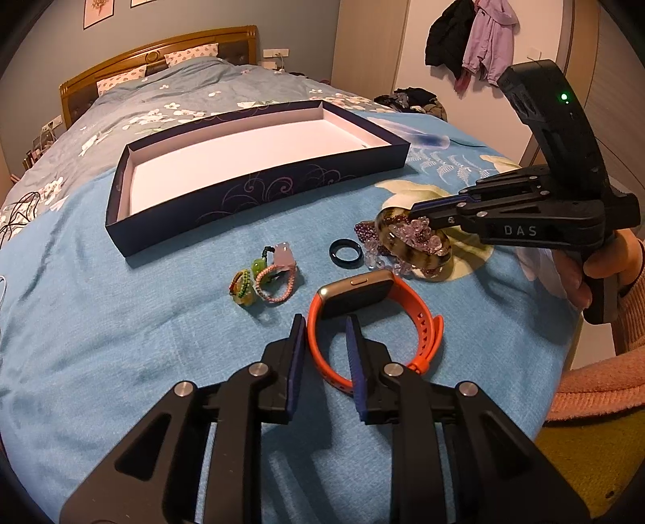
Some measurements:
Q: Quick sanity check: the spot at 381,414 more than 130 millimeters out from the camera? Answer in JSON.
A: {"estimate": false}
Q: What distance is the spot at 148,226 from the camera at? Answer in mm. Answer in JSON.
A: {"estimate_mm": 142}
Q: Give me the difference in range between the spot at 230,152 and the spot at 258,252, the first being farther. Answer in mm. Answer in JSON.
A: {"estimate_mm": 92}
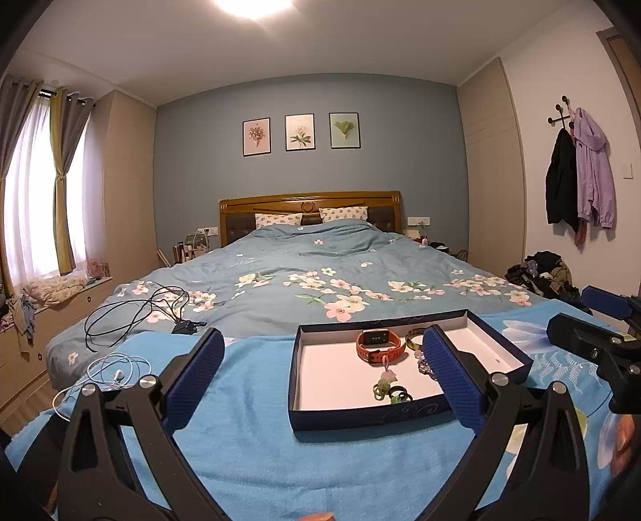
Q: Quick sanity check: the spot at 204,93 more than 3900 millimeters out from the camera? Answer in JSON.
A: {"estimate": false}
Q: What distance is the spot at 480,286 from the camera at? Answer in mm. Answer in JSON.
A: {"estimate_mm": 806}
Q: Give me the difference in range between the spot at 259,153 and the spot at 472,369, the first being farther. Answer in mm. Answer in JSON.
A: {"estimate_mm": 2219}
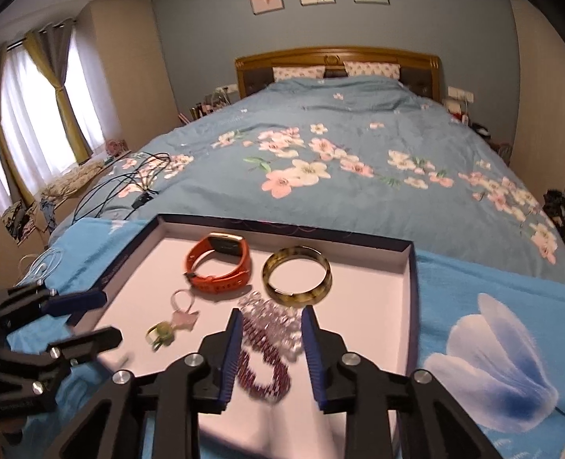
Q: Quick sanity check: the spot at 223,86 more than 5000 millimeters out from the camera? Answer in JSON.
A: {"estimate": false}
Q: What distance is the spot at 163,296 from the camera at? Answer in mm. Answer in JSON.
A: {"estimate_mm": 217}
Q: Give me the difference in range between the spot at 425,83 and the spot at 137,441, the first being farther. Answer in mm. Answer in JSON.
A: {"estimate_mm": 1380}
